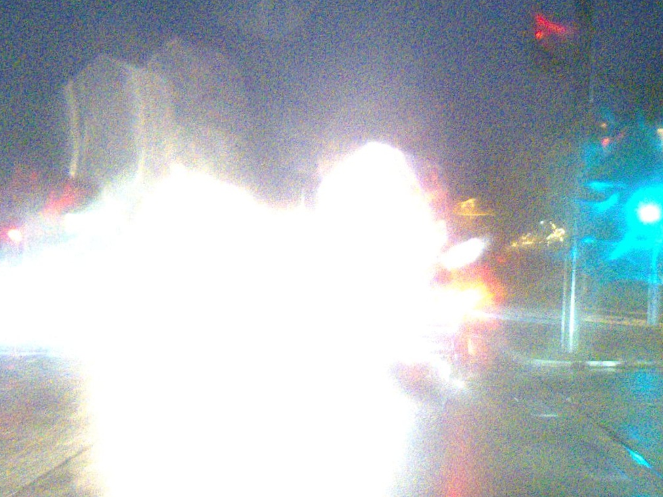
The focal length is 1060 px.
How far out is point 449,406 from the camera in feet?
38.5

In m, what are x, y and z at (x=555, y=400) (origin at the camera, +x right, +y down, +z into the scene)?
(2.38, 1.55, 11.15)

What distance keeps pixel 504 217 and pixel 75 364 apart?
52.7m

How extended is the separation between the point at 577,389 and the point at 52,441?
6030 mm

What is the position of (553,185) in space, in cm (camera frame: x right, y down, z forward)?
(353, -95, 1665)

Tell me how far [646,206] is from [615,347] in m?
7.82

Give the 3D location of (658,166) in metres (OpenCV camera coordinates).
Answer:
(7.65, -1.83, 24.37)

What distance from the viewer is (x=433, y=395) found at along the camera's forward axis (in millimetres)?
12039

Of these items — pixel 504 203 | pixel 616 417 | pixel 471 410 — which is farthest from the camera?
pixel 504 203

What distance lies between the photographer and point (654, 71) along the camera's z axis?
24.1 meters

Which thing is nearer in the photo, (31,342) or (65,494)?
(65,494)

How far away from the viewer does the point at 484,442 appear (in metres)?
8.62

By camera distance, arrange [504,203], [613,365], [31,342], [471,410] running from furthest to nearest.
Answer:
[504,203] → [31,342] → [613,365] → [471,410]

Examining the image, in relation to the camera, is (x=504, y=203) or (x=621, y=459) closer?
(x=621, y=459)

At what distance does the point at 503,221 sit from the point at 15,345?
1993 inches

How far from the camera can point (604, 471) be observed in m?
7.47

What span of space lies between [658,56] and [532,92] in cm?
427

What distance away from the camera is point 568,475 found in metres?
7.30

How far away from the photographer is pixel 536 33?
21663 mm

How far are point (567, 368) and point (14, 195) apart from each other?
1754 centimetres

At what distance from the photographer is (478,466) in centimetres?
764

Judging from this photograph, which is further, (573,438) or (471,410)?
(471,410)

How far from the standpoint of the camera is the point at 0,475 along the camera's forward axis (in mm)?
7576
